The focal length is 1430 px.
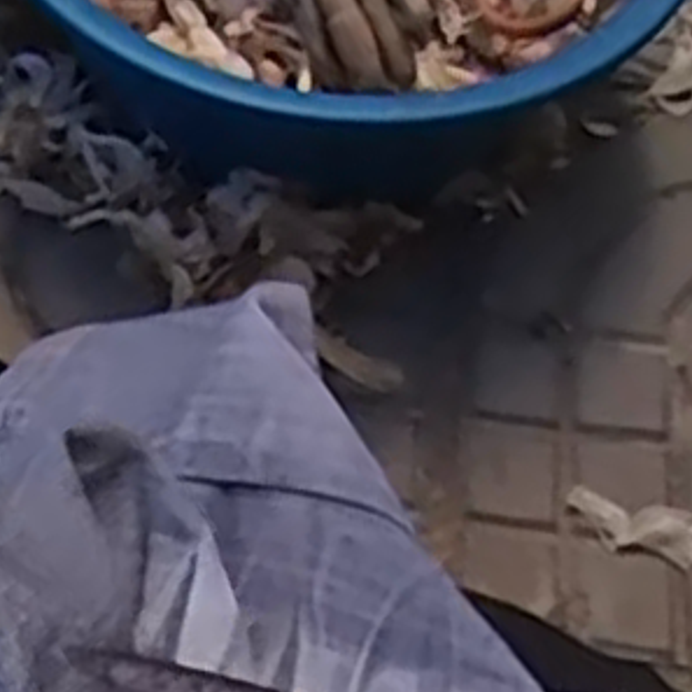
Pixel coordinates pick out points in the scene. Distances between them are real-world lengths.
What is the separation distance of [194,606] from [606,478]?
372 mm

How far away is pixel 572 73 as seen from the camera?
573 mm

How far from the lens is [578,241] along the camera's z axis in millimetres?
709

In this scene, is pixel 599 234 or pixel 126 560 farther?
pixel 599 234

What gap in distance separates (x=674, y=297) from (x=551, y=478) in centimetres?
11.3

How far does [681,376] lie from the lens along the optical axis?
681mm

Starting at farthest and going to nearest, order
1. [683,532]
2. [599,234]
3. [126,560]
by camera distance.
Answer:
[599,234] → [683,532] → [126,560]

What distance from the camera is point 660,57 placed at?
0.755 meters

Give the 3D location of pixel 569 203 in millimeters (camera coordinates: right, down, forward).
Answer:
(110, -70, 716)

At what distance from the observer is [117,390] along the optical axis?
0.429 meters

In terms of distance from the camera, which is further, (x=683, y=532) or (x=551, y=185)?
(x=551, y=185)

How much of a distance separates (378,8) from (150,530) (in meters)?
0.344

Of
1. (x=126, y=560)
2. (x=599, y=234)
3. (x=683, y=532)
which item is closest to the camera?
(x=126, y=560)

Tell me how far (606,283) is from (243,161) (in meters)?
0.183

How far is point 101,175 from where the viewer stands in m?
0.665

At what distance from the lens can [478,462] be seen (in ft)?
2.150

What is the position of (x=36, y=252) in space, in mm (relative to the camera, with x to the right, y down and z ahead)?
(-148, -44, 675)

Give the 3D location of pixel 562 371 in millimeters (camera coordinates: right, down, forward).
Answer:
(100, 11, 679)

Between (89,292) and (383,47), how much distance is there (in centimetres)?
18.1

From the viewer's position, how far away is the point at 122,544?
328 millimetres

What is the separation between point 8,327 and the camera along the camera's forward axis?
0.658 m

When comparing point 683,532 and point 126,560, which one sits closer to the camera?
point 126,560

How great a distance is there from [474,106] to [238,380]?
21.7 centimetres
